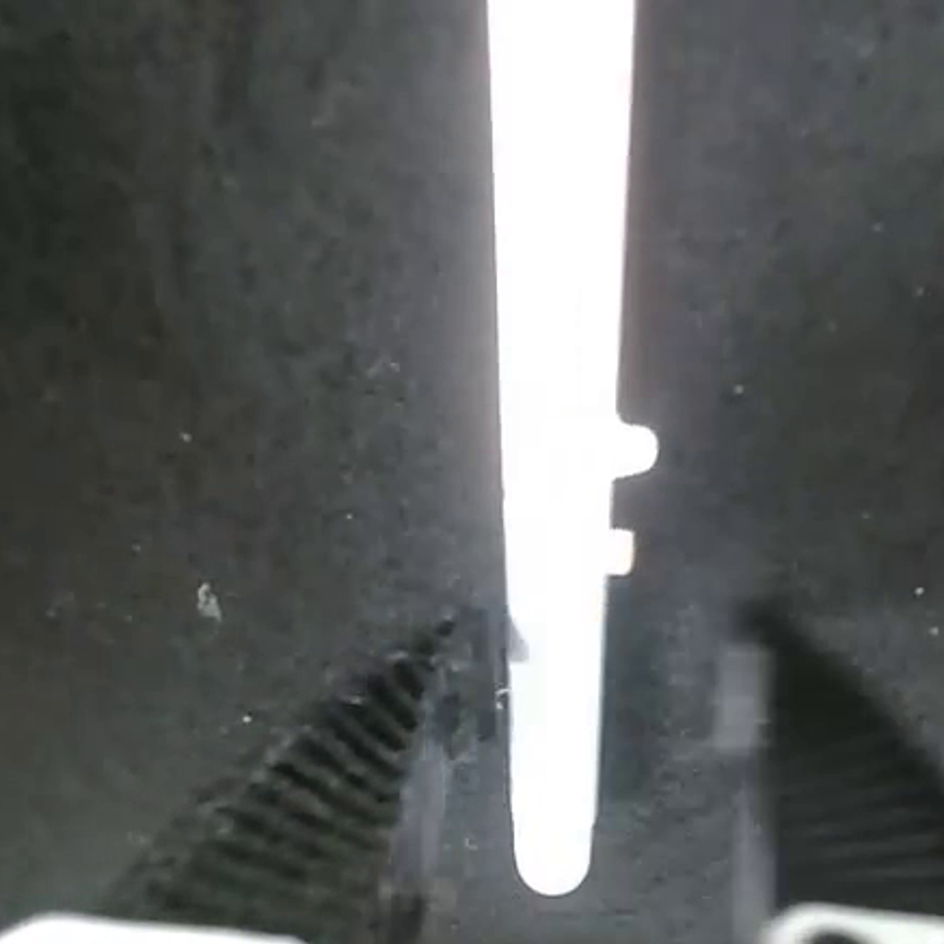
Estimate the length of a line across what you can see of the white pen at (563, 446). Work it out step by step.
Physical size ≈ 1.9 cm
Opposite edges: (502, 448), (653, 444)
Size in pixels = sqrt((653 - 502)^2 + (448 - 444)^2) = 151 px
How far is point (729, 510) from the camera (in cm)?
12.2
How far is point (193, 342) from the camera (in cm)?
11.5
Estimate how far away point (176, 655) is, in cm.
14.8
